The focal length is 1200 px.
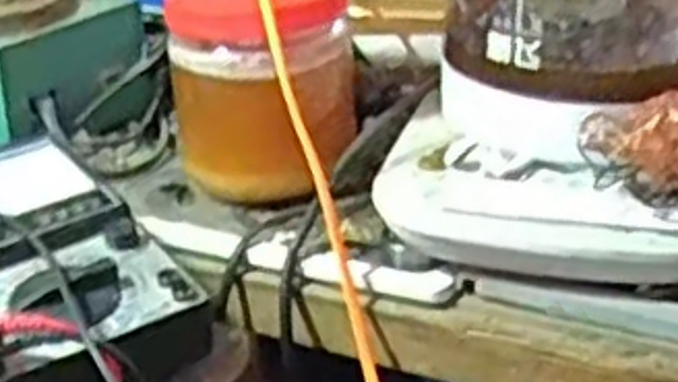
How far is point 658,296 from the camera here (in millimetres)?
520

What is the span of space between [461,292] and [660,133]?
0.111 metres

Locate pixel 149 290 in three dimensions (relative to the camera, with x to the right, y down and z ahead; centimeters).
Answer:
(-8.1, 4.2, 51.1)

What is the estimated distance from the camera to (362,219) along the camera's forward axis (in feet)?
1.933

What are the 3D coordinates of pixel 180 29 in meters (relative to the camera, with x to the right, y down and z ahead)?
(-0.080, -0.081, 0.607)

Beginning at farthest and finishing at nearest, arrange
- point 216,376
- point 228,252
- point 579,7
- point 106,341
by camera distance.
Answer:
point 579,7 → point 228,252 → point 216,376 → point 106,341

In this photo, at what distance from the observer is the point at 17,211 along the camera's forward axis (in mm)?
543

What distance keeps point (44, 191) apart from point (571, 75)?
25.1 cm

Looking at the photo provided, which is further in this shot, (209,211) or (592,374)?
(209,211)

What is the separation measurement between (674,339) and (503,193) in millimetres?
99

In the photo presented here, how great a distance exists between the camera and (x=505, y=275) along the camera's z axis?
0.534 metres

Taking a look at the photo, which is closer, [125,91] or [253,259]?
[253,259]

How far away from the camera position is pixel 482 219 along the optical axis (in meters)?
0.529

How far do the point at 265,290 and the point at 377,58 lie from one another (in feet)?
0.627

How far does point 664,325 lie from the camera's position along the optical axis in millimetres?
509

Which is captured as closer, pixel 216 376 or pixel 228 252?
pixel 216 376

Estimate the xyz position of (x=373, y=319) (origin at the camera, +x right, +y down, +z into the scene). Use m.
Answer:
(0.016, 0.059, 0.550)

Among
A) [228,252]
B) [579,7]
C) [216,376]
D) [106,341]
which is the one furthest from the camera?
[579,7]

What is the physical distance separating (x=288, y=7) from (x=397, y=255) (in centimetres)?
14.3

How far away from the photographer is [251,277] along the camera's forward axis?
576 millimetres

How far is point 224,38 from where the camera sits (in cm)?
59.8

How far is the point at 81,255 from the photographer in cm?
52.7

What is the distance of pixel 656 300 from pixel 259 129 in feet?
0.690
